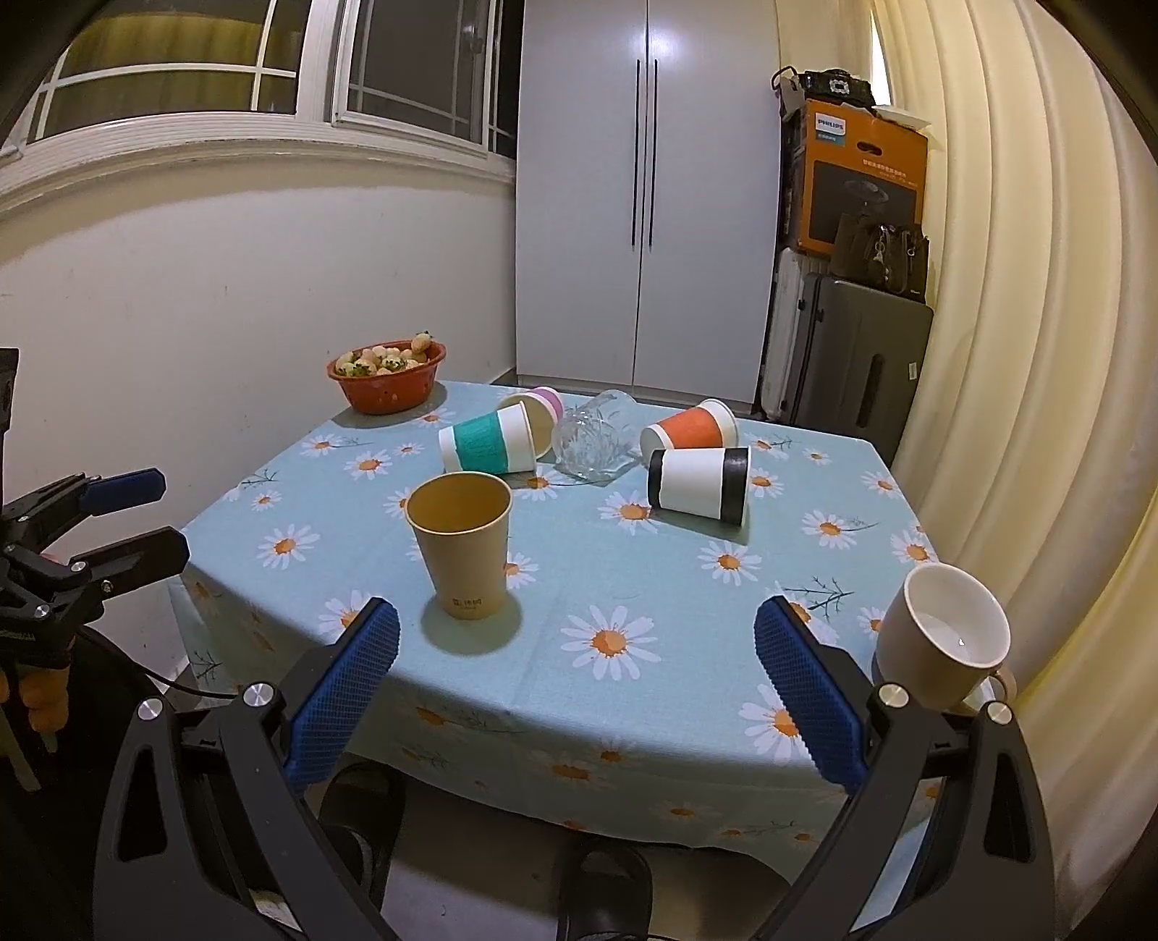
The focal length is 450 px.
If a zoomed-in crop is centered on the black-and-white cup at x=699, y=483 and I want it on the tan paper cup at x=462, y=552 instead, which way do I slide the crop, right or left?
left

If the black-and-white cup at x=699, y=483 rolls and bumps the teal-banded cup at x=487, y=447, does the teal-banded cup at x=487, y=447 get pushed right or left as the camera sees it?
left

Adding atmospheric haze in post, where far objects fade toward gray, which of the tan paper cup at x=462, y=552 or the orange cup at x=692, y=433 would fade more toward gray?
the orange cup

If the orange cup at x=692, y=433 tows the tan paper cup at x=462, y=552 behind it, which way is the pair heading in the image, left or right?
right

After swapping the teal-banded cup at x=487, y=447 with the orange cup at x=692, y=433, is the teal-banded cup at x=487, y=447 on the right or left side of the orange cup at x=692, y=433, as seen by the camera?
right

